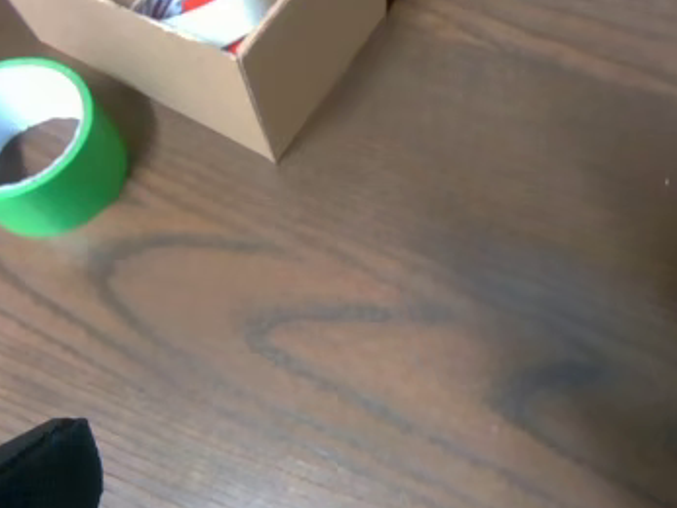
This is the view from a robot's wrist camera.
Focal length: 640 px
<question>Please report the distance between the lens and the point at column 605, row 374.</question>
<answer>Roughly 32.0 centimeters from the viewpoint.</answer>
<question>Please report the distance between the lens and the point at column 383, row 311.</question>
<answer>Roughly 34.4 centimeters from the viewpoint.</answer>
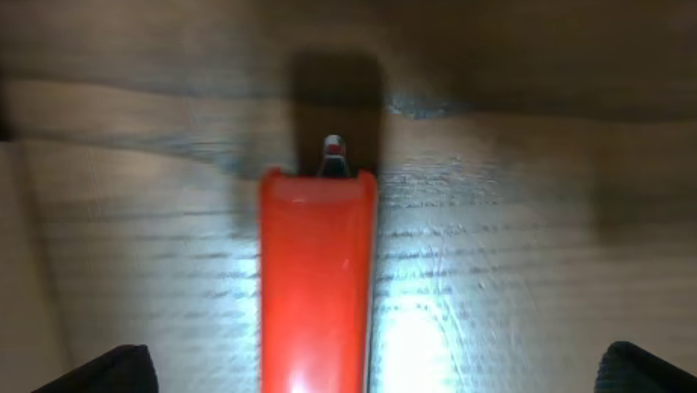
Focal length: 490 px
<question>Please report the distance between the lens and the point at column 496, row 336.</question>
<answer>Roughly 12.9 centimeters from the viewpoint.</answer>
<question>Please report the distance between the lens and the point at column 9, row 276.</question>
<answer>Roughly 13.6 centimeters from the viewpoint.</answer>
